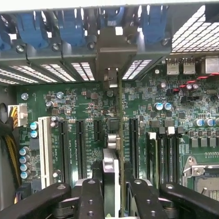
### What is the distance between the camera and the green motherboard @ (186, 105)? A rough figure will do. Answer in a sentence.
The camera depth at the green motherboard @ (186, 105) is 8 in.

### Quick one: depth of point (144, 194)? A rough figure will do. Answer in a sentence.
Seen from the camera, point (144, 194) lies at a depth of 4 in.

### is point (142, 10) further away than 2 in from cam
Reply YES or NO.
YES

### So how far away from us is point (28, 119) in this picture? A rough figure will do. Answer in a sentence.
The z-distance from the camera to point (28, 119) is 8 in.

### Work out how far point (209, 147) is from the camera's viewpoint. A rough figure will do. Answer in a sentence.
The photo places point (209, 147) at a depth of 8 in.

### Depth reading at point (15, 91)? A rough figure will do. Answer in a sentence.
The range from the camera to point (15, 91) is 8 in.

